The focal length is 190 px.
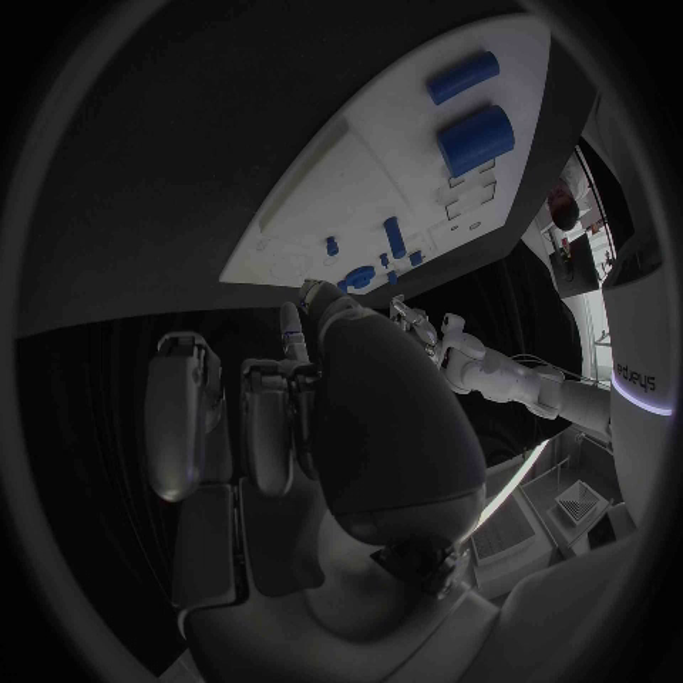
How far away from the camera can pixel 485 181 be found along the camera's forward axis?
0.474ft

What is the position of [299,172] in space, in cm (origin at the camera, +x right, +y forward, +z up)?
(-2.8, 12.2, 10.2)

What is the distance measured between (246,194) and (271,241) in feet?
0.201

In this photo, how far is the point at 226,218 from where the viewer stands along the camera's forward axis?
14.9 centimetres

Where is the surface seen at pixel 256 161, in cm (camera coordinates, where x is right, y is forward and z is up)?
(-6.1, 11.3, 10.9)

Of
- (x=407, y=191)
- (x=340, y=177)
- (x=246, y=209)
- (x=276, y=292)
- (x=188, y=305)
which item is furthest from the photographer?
(x=276, y=292)

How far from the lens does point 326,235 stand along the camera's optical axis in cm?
19.7

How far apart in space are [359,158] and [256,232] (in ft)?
0.379

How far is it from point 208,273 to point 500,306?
4.979 feet

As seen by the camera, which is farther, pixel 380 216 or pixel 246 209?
pixel 380 216

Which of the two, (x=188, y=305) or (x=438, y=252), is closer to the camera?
(x=188, y=305)

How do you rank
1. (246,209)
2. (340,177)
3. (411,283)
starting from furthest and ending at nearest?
(411,283)
(246,209)
(340,177)

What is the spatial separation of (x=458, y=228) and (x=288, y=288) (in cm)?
31.4

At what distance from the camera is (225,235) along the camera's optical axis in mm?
168

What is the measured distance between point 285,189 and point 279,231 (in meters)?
0.037

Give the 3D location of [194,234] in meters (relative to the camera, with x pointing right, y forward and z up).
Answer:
(-0.141, 0.145, 0.084)

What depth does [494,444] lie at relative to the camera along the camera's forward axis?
0.880m

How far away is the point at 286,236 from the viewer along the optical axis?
0.176m

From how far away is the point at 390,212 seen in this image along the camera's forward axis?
187 mm

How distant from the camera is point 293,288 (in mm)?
350

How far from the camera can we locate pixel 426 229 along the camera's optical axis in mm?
265

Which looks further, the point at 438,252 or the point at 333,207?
the point at 438,252

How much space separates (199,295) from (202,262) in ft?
0.259
